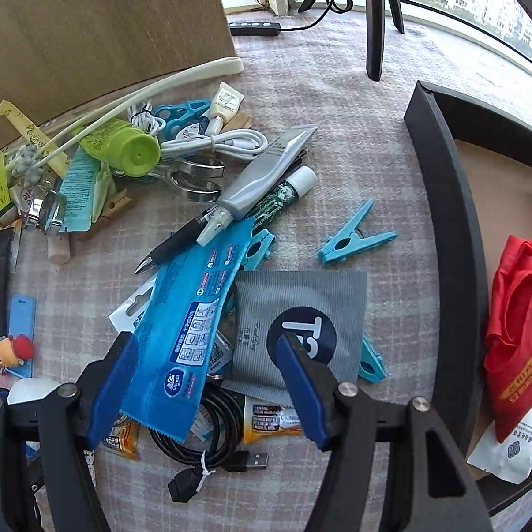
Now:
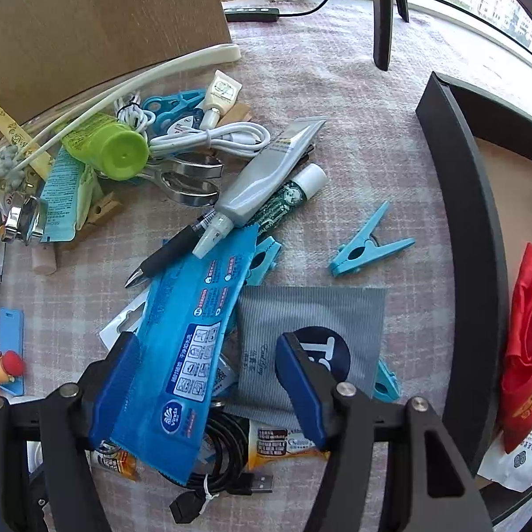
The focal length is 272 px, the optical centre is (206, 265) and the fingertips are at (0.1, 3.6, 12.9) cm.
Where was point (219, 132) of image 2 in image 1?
[222, 138]
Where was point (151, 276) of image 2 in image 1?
[160, 263]
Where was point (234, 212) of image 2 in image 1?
[234, 207]
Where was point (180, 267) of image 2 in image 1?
[186, 254]
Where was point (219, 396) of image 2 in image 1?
[217, 372]
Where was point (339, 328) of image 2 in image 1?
[326, 309]
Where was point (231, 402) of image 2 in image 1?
[228, 377]
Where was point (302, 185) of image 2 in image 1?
[294, 185]
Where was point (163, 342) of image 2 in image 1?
[168, 319]
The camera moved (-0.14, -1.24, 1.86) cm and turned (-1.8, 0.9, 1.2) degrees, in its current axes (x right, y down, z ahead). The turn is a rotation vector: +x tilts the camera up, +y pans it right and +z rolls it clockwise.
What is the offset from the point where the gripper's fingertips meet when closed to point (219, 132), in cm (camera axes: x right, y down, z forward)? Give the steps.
Same point in image 1: (222, 138)
Lens distortion: too large to triangulate
Depth: about 14.8 cm
Right of the camera: about 0.8 cm
Down from the camera: about -7.9 cm
Offset = (right, down, depth) - fingertips = (0.8, -7.9, 14.8) - (0.1, 3.6, 12.9) = (0.7, -11.5, 1.9) cm
Is that point where the fingertips would close? no
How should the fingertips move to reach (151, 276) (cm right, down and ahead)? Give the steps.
Same point in image 1: (160, 263)
Lens distortion: small
With the camera's turn undone = (160, 263) rotated by (1.8, -0.9, -1.2) degrees = (155, 255)
Parallax in y = 255 - 276 = -21 px
Pixels from centre = 255 - 265 = -10 px
Depth = (focal length * move down - pixels from centre * move ahead) / parallax = (272 * (-1.24) - (-10) * 1.86) / (-21) = (-337.28 - (-18.6)) / (-21) = -318.68 / (-21) = 15.2 cm
Right of the camera = (x - centre x) * depth / focal length = (151 - 206) * 15.2 / 272 = -3.1 cm
Down from the camera = (y - centre y) * depth / focal length = (276 - 265) * 15.2 / 272 = 0.6 cm
Offset = (right, down, depth) - fingertips = (-3.1, 0.6, 15.2) - (0.1, 3.6, 12.9) = (-3.2, -3.0, 2.3) cm
Is that point where the fingertips would close? no
